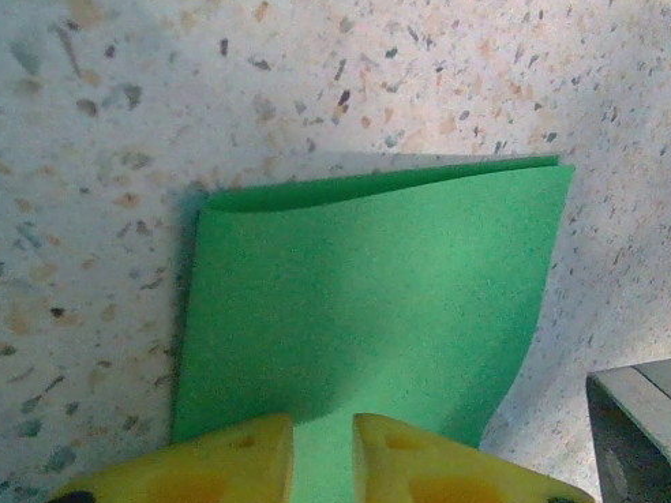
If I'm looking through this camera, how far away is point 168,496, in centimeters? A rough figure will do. Approx. 7 cm
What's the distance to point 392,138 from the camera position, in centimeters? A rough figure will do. Approx. 8 cm
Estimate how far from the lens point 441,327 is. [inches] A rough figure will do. Approx. 4 in
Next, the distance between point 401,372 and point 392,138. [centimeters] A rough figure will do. Approx. 5 cm
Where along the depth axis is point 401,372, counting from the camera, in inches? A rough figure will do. Approx. 4 in
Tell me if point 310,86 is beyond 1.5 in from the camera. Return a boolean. True
